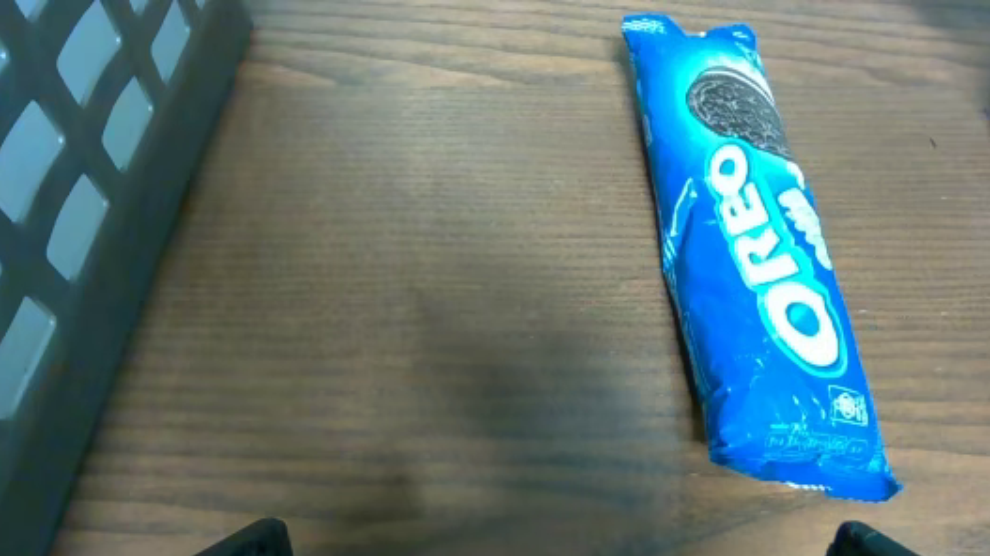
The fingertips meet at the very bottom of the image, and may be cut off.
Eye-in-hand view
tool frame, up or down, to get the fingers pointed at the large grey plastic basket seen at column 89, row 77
It's up in the gripper's frame.
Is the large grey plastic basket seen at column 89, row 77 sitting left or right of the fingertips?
From what I can see, left.
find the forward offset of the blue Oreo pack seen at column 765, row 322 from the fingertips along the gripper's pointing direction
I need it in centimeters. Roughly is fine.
9cm along the approach axis.
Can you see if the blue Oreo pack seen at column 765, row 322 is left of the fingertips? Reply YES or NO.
NO
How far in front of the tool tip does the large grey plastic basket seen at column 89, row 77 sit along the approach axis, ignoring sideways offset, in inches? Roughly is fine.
It's 3in.
